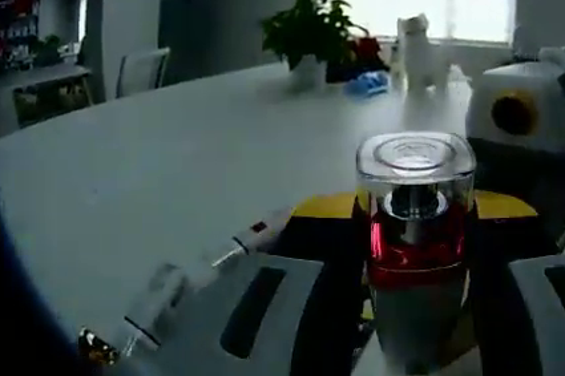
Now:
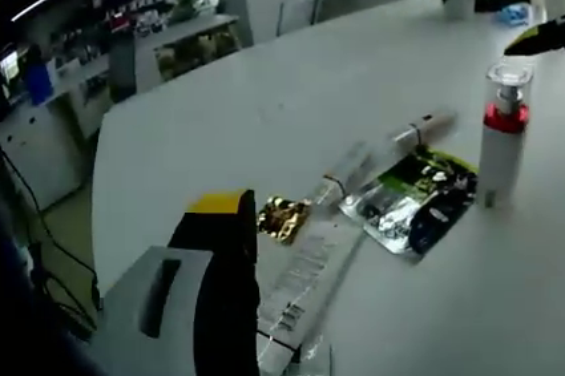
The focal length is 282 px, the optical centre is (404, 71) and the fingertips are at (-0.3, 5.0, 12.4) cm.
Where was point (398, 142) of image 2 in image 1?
[218, 269]
